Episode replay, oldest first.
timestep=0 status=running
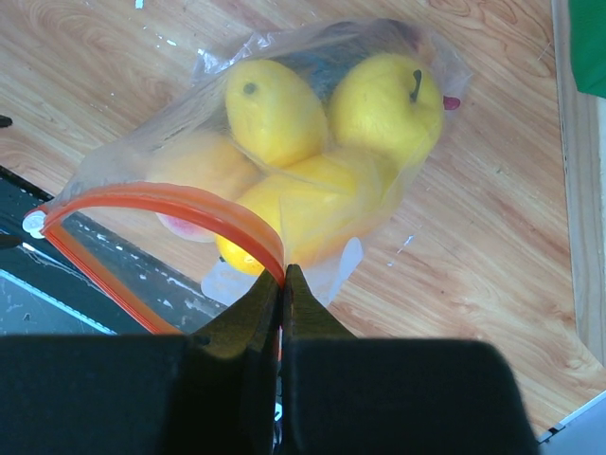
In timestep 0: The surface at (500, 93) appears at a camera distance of thirty-one centimetres.
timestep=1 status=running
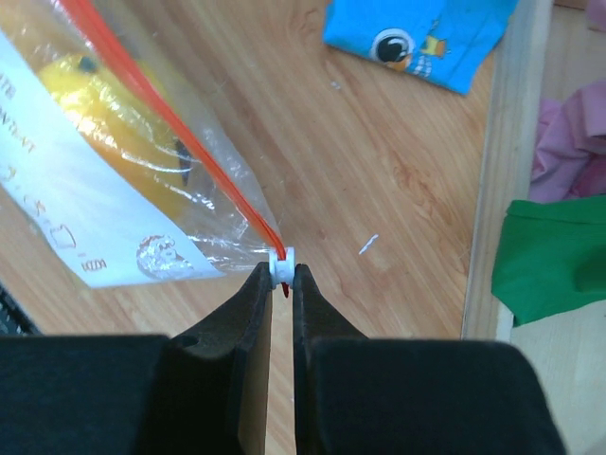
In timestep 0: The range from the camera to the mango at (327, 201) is twenty-three centimetres.
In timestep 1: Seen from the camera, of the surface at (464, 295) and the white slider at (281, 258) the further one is the surface at (464, 295).
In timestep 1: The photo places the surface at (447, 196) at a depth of thirty-seven centimetres.
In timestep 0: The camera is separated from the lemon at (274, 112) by twenty-two centimetres.
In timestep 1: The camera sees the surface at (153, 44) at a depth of thirty-three centimetres.
